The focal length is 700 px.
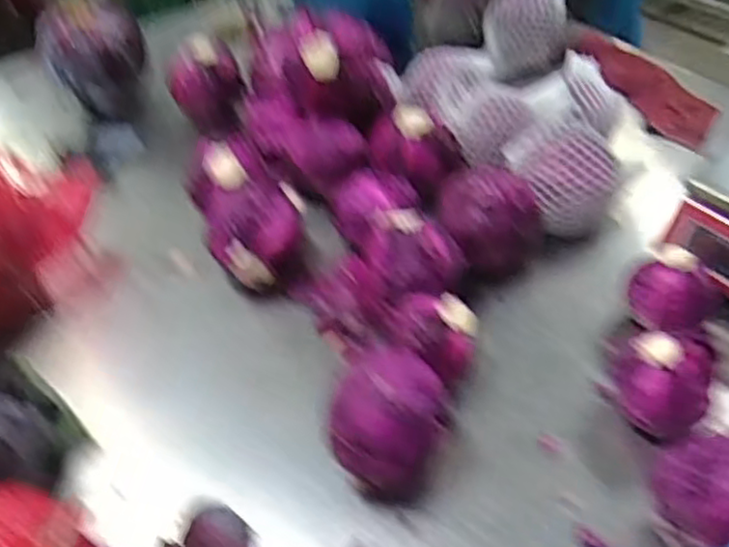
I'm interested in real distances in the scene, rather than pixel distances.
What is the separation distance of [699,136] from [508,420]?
55.2 centimetres

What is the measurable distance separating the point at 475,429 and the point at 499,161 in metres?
0.36

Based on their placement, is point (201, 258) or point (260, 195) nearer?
point (260, 195)

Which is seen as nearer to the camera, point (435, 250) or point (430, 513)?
point (430, 513)

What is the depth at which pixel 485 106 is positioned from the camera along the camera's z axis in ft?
2.88

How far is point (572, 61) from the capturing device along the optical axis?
0.93m

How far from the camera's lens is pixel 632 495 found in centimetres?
60.5

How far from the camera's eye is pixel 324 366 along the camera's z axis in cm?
74.7

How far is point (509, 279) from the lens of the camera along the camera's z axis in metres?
0.81

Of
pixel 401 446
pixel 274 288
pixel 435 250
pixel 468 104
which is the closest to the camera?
pixel 401 446

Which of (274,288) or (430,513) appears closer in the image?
(430,513)

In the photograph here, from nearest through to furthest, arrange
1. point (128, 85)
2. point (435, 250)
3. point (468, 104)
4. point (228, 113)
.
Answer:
1. point (435, 250)
2. point (468, 104)
3. point (228, 113)
4. point (128, 85)

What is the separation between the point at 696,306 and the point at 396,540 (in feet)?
1.21

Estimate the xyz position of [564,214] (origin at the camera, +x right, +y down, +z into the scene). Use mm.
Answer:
(234, -70, 816)

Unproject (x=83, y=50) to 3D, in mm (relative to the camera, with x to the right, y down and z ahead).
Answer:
(-448, -355, 1121)

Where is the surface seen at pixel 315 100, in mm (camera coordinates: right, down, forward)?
(-67, -237, 957)

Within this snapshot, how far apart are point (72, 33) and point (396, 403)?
2.840 feet

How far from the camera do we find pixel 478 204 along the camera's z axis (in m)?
0.77

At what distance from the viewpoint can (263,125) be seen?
3.223 ft

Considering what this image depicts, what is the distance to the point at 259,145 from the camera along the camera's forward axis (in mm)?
978

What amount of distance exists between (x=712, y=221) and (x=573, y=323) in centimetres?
18.1

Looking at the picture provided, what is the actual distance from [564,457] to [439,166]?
403 mm

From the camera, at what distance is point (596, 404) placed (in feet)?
2.25
